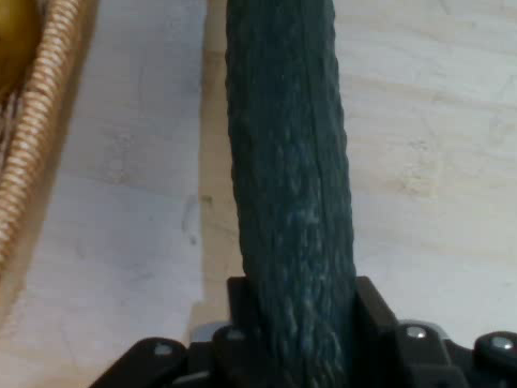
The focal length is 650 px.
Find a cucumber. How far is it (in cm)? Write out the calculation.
Position in the image: (291, 179)
Edge pixels: (233, 184), (348, 175)
Apparent span = √((348 - 233)² + (184 - 175)²) = 115 px
Actual span ≈ 3.0 cm
Depth = focal length · actual span / apparent span = 650 · 3.0 / 115 = 17.0 cm
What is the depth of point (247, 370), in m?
0.120
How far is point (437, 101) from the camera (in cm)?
27.3
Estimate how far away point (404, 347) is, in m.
0.127
